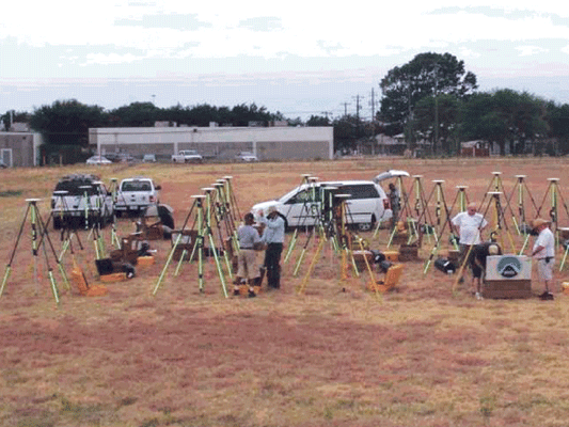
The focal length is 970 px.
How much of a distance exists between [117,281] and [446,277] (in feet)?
20.5

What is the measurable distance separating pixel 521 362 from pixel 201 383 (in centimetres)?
382

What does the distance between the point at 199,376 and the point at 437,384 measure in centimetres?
271

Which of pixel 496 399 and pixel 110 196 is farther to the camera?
pixel 110 196

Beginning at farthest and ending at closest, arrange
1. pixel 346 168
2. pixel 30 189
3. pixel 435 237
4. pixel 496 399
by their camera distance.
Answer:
pixel 346 168, pixel 30 189, pixel 435 237, pixel 496 399

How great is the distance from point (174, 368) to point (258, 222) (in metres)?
13.1

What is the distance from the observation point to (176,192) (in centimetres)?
4891

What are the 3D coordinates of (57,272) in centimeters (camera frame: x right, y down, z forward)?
(-457, 119, 1978)

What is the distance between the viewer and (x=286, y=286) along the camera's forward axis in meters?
17.7

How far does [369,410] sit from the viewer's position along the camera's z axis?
9593mm

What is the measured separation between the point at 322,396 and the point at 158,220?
65.3 ft

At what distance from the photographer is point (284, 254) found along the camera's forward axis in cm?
2261

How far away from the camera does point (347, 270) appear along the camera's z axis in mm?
19070

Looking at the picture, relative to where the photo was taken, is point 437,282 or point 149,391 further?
point 437,282

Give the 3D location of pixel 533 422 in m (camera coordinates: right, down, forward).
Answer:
(2.36, 1.98, 9.07)

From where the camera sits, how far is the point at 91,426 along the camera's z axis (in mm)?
9335

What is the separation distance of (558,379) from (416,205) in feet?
48.7

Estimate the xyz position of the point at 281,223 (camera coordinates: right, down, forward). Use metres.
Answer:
(-0.05, 0.18, 17.05)

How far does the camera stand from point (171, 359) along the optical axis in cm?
1198

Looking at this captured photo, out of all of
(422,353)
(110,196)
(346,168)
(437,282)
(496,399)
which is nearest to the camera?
(496,399)

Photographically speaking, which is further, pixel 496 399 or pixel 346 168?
pixel 346 168

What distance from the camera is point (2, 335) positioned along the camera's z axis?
13.7 meters

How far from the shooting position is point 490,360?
11598 millimetres
